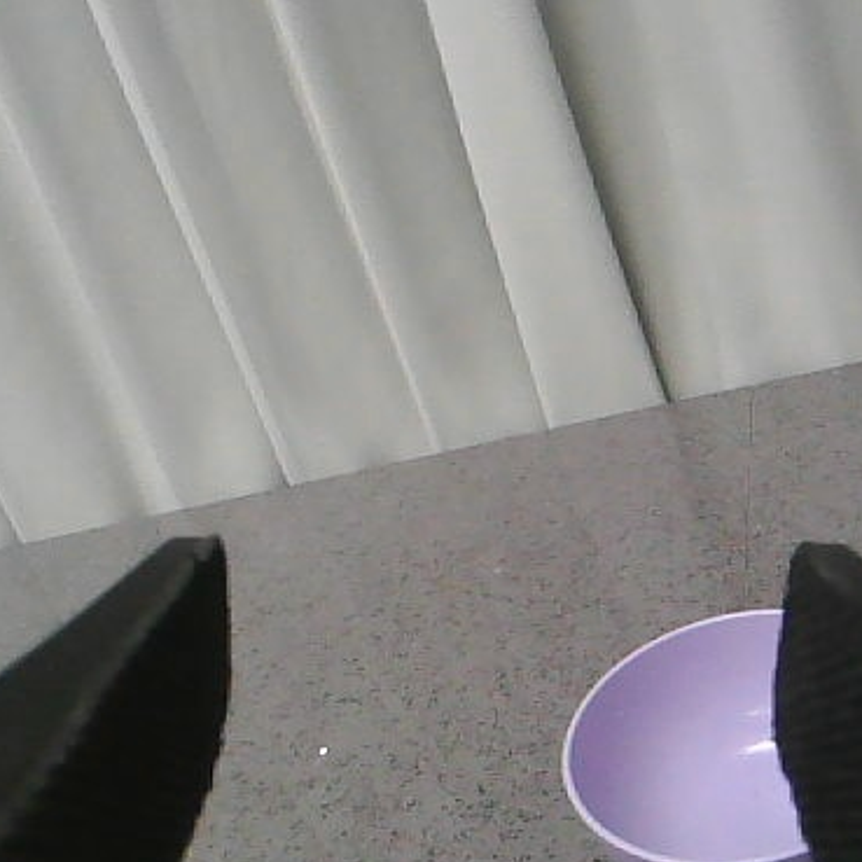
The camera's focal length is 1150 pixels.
Tool tip moves 50 centimeters along its heading. Still short of the lavender bowl afterwards?
=> no
Give the lateral move that would center the gripper on the lavender bowl. Measure in cm. Round it.
=> 7 centimeters right
Need the vertical delta between the gripper's pointing axis and the lavender bowl in tool coordinates. Measure in cm. Round it.
=> 26 centimeters down
